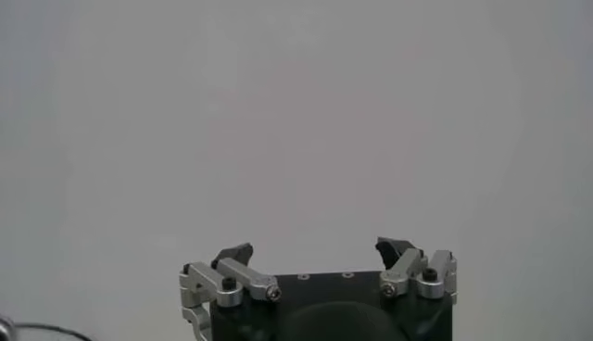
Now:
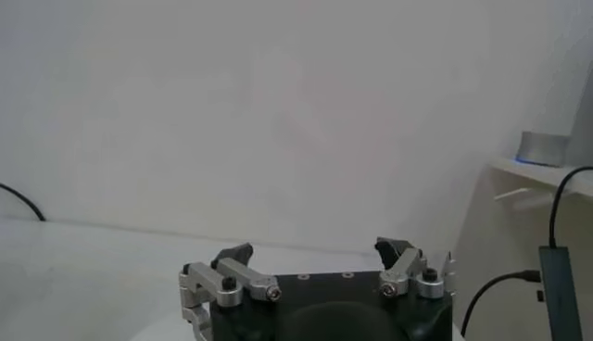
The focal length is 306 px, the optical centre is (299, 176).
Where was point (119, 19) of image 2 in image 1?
[175, 159]
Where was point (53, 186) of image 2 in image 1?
[118, 328]
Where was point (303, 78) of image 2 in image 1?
[371, 196]
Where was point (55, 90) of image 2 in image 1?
[119, 232]
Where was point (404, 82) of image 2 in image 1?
[497, 187]
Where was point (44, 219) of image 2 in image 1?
out of view
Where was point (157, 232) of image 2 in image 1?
out of view
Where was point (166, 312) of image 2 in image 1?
out of view
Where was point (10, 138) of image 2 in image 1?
[81, 282]
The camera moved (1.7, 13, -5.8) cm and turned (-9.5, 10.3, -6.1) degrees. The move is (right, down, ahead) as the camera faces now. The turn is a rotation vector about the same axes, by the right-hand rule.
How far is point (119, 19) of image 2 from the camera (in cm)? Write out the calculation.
Match in image 1: (175, 159)
Lens distortion: small
Corrected for the turn = (175, 159) rotated by (9.5, -10.3, 6.1) degrees = (106, 85)
Disparity in y = 85 - 19 = 66 px
Pixels from centre = 85 - 176 = -91 px
Depth = (focal length * move down - pixels from centre * move ahead) / disparity = (306 * 13 - (-91) * (-5.8)) / 66 = (3978 - 527.8) / 66 = 3450.2 / 66 = 52.3 cm
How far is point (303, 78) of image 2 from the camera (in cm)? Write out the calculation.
Match in image 1: (371, 196)
Lens distortion: small
Corrected for the turn = (371, 196) rotated by (9.5, -10.3, 6.1) degrees = (315, 150)
Disparity in y = 150 - 78 = 72 px
Pixels from centre = 150 - 176 = -26 px
Depth = (focal length * move down - pixels from centre * move ahead) / disparity = (306 * 13 - (-26) * (-5.8)) / 72 = (3978 - 150.8) / 72 = 3827.2 / 72 = 53.2 cm
